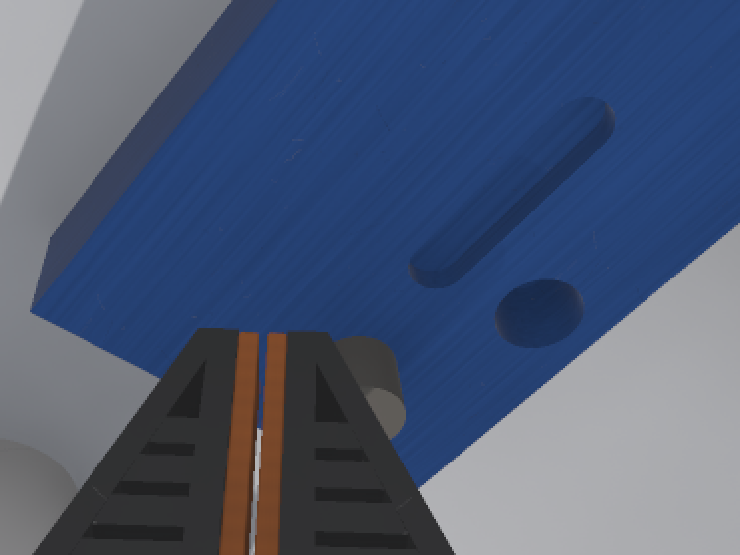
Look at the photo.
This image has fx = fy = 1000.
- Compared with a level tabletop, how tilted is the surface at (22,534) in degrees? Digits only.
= 81
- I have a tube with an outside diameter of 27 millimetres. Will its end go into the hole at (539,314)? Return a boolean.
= false
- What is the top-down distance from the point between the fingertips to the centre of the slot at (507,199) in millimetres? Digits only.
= 39
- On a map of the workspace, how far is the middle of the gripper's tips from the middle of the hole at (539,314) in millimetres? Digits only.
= 57
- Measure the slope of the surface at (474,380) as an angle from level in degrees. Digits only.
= 0
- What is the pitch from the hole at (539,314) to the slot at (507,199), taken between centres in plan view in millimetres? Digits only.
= 24
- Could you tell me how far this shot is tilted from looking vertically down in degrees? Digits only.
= 38
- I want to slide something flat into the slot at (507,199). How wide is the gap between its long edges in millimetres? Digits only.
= 9
